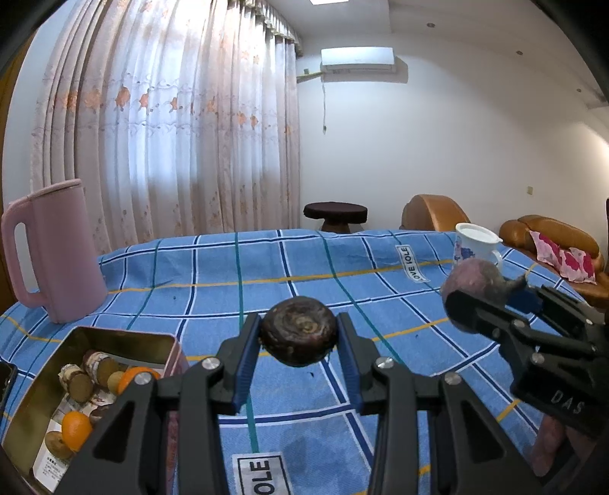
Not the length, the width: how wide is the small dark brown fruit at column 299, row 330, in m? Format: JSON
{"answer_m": 0.035}

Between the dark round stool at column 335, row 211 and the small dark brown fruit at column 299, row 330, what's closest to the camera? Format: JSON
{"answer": "small dark brown fruit"}

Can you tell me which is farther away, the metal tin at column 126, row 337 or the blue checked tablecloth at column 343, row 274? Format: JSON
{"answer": "blue checked tablecloth"}

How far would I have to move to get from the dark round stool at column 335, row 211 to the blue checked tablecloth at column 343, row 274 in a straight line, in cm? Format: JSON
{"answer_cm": 168.9}

